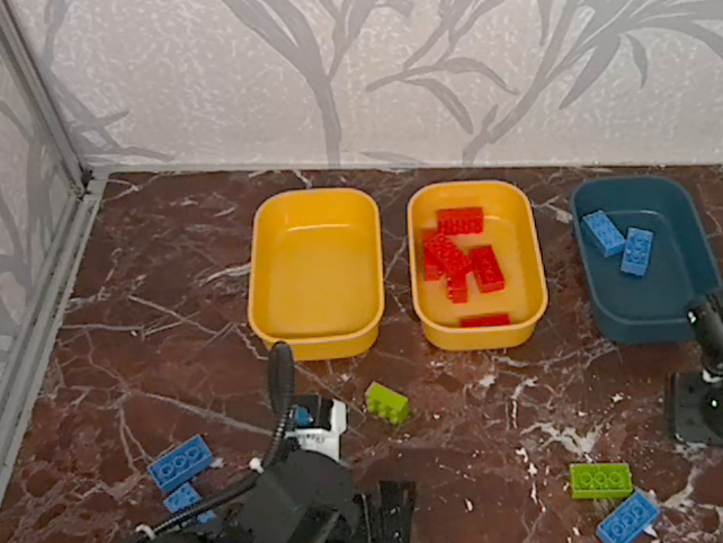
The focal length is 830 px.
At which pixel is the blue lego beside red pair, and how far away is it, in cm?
(610, 240), 112.5 cm
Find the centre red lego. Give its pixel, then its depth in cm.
(436, 247), 107.4 cm
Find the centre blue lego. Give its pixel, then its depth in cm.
(626, 522), 88.0 cm
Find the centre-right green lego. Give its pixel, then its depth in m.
(588, 480), 0.911 m
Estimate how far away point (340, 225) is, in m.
1.153
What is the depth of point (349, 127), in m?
1.218
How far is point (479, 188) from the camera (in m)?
1.127
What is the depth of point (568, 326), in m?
1.059
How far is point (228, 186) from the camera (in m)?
1.216
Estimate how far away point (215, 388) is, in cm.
100.6
